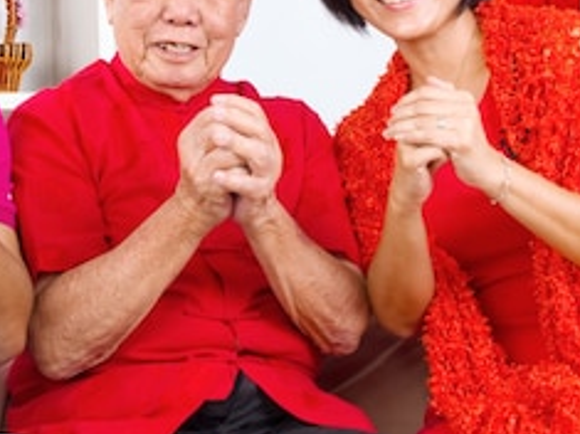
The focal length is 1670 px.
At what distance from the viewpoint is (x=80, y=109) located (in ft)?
6.23

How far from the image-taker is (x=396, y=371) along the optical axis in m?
2.17

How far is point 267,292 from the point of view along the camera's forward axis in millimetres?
1880

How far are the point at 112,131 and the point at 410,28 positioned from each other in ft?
1.22

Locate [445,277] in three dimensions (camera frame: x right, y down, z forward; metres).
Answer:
(0.18, 0.07, 1.93)

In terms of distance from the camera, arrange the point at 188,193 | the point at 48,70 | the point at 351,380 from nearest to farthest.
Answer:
1. the point at 188,193
2. the point at 351,380
3. the point at 48,70

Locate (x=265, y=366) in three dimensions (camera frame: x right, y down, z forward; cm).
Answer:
(-3, 16, 180)

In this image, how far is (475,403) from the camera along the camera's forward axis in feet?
5.85

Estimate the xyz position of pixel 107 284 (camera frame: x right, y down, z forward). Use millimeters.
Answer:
(-184, 68, 1694)

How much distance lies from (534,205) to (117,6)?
551 millimetres

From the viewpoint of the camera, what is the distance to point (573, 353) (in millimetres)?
1836

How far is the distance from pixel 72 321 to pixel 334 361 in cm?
55

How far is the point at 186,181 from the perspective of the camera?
1677 millimetres

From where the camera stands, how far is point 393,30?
197 centimetres

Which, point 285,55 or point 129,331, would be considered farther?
point 285,55

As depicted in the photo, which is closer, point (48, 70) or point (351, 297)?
point (351, 297)

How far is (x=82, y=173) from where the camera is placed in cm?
186

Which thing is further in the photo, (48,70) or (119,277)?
(48,70)

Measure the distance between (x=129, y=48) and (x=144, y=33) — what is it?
0.03 metres

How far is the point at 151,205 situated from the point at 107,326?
0.65ft

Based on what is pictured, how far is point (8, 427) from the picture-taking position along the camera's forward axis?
1.84 m

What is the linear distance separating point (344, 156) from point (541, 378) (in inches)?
15.9

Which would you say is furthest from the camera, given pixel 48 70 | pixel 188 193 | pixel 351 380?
pixel 48 70
